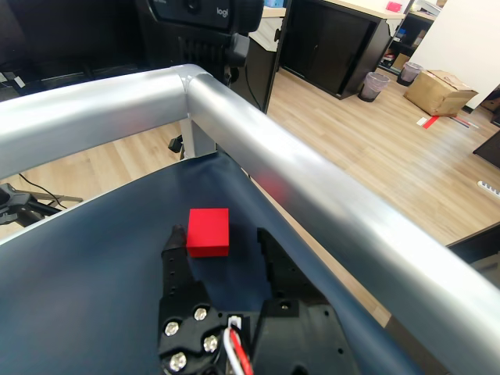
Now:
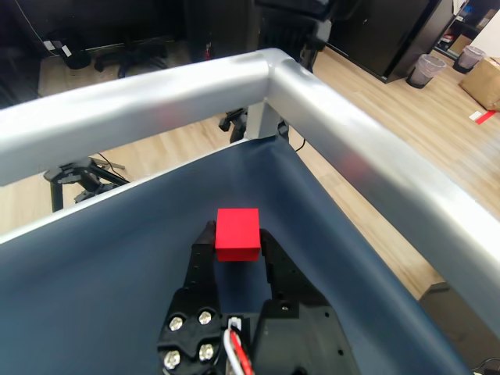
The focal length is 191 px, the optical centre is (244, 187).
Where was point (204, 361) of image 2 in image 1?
on the gripper
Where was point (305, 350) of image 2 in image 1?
on the gripper
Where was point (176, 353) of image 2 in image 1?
on the gripper
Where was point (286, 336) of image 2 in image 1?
on the gripper
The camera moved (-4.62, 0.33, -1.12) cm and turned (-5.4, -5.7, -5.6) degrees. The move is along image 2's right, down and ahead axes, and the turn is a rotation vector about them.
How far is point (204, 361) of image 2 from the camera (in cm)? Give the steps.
Match in image 1: it moves with the camera, so can't triangulate
Depth ~ 6.6 cm
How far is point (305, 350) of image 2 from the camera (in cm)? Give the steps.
Match in image 1: it moves with the camera, so can't triangulate
Depth ~ 6.4 cm
